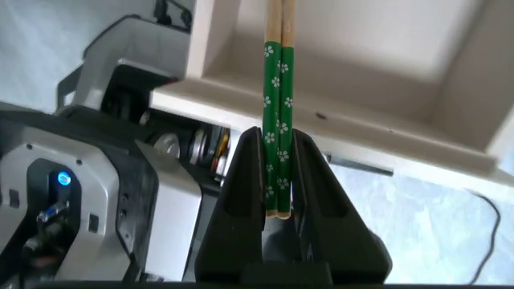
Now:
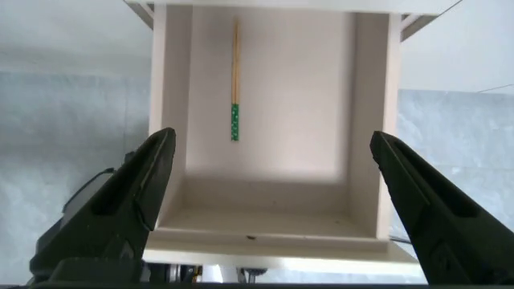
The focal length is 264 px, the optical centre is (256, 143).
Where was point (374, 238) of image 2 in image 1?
[482, 153]
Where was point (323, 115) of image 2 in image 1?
out of view
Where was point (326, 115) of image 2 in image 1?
out of view
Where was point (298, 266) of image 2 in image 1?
[379, 161]
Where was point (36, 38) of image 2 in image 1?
out of view
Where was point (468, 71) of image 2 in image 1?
out of view
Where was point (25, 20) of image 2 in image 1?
out of view
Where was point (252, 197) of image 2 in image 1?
[314, 75]
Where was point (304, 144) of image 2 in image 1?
[406, 16]
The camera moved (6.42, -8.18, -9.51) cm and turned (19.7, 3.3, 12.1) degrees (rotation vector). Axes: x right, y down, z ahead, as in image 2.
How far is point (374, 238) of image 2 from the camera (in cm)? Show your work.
Match in image 1: (482, 153)
Lens distortion: small
Without the rotation = (482, 153) rotated by (-19.7, -3.3, -12.1) degrees = (472, 198)
Disparity in x = 472 − 374 = 98 px
Pixels from centre = 472 − 256 = 216 px
Depth = (focal length × move right − pixels from centre × move ahead) ÷ disparity = (264 × 6.42 − 216 × (-9.51)) ÷ 98 = (1694.88 − (-2054.16)) ÷ 98 = 3749.04 ÷ 98 = 38.3 cm
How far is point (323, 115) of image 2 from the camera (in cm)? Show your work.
Match in image 1: out of view, so can't triangulate
Depth ≈ 51.4 cm
